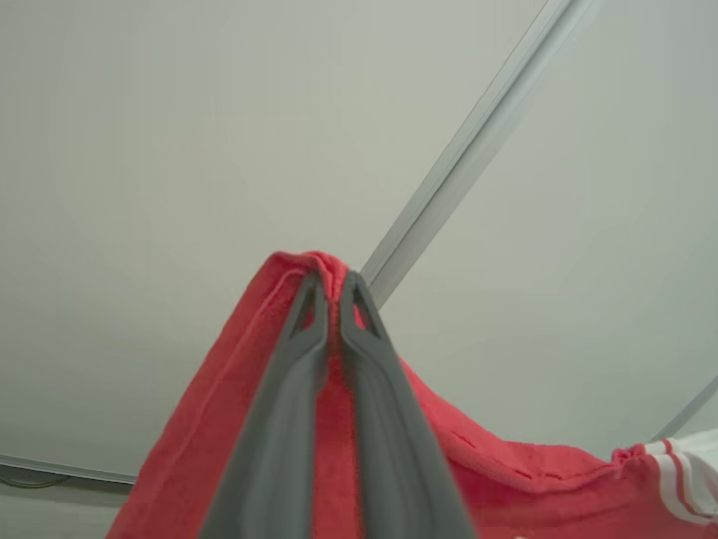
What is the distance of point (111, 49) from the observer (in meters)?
0.326

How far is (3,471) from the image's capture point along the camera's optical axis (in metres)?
0.470

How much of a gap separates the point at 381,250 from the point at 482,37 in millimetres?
290

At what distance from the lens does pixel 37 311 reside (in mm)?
407

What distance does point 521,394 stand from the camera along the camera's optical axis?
751 mm

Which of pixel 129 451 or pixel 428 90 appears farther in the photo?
pixel 129 451

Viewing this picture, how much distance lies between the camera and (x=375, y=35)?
1.295 ft

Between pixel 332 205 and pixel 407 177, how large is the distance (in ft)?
0.347

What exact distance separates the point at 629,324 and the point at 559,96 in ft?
1.648

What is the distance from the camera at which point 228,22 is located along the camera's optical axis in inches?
13.68

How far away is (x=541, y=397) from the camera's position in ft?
2.542

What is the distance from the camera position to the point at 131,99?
0.350 m

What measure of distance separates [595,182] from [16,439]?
91.3 centimetres

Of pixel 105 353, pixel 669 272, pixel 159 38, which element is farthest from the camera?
pixel 669 272

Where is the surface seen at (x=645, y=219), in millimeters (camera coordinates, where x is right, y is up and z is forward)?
(484, 84, 623)

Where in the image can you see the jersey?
(499,479)

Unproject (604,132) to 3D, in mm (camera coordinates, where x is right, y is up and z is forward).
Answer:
(352, 197, 525)

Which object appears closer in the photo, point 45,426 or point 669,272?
point 45,426
